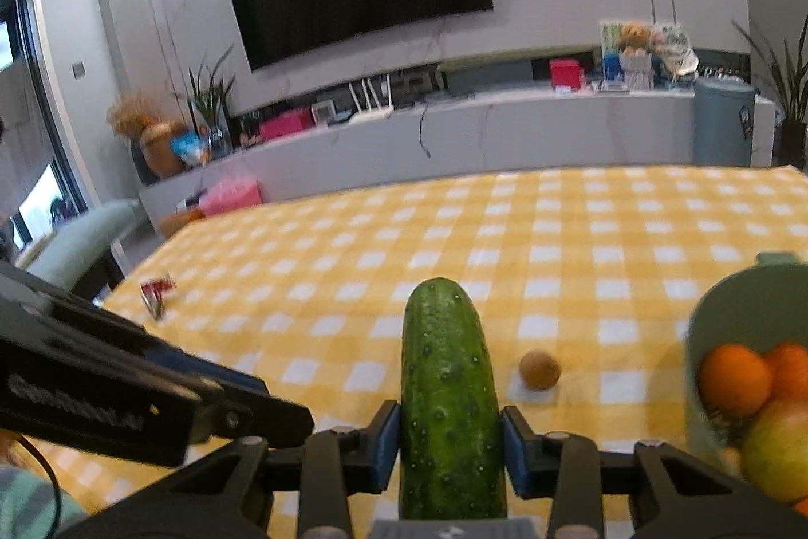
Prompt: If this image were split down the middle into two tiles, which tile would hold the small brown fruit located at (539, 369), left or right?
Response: Right

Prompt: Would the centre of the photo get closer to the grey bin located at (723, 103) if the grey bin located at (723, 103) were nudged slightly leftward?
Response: Yes

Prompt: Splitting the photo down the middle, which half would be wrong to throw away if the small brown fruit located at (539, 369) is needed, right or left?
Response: Right

